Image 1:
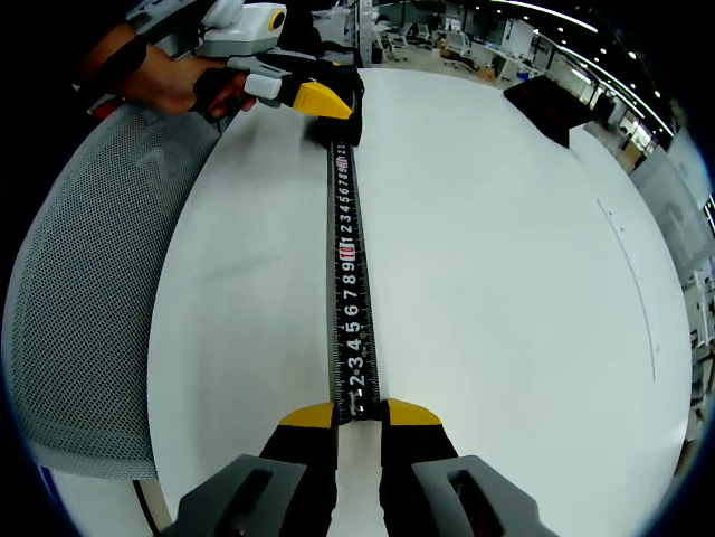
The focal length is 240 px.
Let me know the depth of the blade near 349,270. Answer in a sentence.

From the look of it, the blade near 349,270 is 13.7 centimetres from the camera.

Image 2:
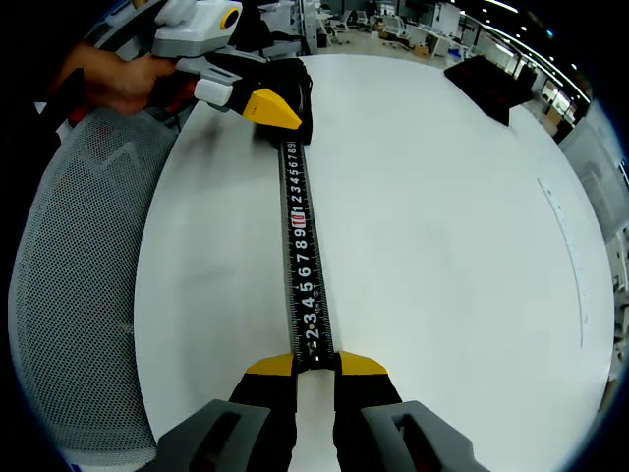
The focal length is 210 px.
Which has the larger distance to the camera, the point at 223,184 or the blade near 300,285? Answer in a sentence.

In terms of distance to the camera, between the point at 223,184 and the blade near 300,285 the larger belongs to the point at 223,184.

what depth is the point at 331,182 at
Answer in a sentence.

From where the picture was taken, the point at 331,182 is about 17.1 centimetres away.

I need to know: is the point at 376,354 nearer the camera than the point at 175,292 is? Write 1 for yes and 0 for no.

1

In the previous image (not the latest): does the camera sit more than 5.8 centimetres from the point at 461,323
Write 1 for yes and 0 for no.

1

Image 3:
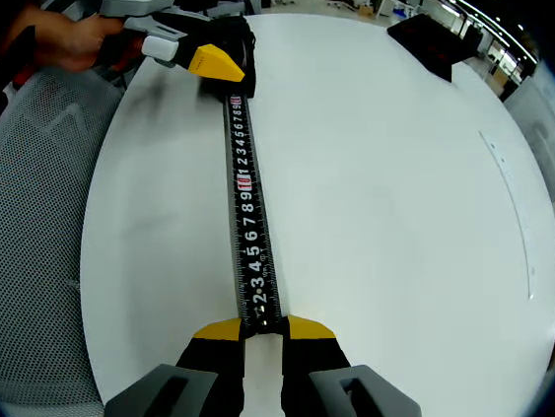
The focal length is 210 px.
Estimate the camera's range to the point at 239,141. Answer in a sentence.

The point at 239,141 sits 15.1 centimetres from the camera.

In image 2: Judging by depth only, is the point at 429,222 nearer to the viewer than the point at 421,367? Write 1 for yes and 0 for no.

0

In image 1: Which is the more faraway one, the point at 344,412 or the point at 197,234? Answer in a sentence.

Of the point at 344,412 and the point at 197,234, the one sitting further away is the point at 197,234.

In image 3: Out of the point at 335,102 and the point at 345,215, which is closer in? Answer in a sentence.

Checking the point at 335,102 against the point at 345,215, the one with less depth is the point at 345,215.

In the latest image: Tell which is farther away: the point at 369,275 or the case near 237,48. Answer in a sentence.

Of the point at 369,275 and the case near 237,48, the one sitting further away is the case near 237,48.

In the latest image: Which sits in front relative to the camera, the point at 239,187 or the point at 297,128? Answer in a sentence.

Depth-wise, of the point at 239,187 and the point at 297,128, the nearer is the point at 239,187.

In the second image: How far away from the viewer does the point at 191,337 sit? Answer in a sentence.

The z-distance from the camera to the point at 191,337 is 12.7 centimetres.

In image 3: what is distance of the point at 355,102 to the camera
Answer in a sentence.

The distance from the camera to the point at 355,102 is 20.1 centimetres.

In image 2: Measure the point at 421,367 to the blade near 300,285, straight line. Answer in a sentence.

The distance separating the point at 421,367 and the blade near 300,285 is roughly 10.1 centimetres.

